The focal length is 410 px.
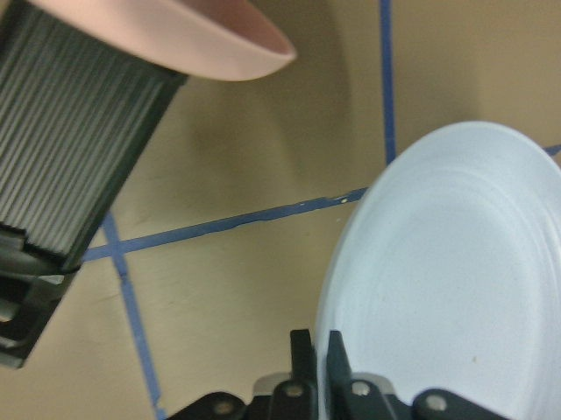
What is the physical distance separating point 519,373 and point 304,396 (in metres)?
0.190

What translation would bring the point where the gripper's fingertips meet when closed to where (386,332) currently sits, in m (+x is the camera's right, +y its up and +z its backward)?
(0.037, 0.000, -0.033)

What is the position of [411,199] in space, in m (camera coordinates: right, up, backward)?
(0.067, 0.007, -0.213)

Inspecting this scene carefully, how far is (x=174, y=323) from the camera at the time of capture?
354 mm

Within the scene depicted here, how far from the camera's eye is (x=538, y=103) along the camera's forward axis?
38.2 cm

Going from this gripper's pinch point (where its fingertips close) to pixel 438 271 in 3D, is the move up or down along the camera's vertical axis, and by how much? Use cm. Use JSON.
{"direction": "up", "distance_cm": 2.6}

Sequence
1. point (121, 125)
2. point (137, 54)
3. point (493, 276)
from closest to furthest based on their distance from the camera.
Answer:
point (137, 54)
point (121, 125)
point (493, 276)

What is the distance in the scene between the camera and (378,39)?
1.083 ft

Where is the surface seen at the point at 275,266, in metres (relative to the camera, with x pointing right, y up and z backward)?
(-0.006, -0.049, -0.363)

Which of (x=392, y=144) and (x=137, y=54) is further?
(x=392, y=144)

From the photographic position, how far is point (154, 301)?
344 mm

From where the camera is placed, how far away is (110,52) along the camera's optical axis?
189mm

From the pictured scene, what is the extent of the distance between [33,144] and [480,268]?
23.7 centimetres

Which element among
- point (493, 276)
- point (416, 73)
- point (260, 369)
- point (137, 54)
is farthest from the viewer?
point (260, 369)

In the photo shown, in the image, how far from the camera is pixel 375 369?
0.202 metres

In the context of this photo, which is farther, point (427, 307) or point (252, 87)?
point (252, 87)

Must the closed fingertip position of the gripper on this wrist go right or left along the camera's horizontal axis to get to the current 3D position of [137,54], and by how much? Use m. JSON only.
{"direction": "left", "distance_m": 0.064}

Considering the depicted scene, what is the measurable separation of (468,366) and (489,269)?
53 mm

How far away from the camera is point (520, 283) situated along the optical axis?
22.8 cm

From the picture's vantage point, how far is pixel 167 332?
0.355 metres

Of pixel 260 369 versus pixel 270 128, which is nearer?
pixel 270 128

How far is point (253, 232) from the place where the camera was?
349mm

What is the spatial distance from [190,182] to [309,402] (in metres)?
0.241

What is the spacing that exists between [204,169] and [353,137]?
12.9 cm

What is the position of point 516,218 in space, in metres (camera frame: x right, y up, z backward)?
(0.127, -0.004, -0.220)

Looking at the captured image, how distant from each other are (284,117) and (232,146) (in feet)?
0.157

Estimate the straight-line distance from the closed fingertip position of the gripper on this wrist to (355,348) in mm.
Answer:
45
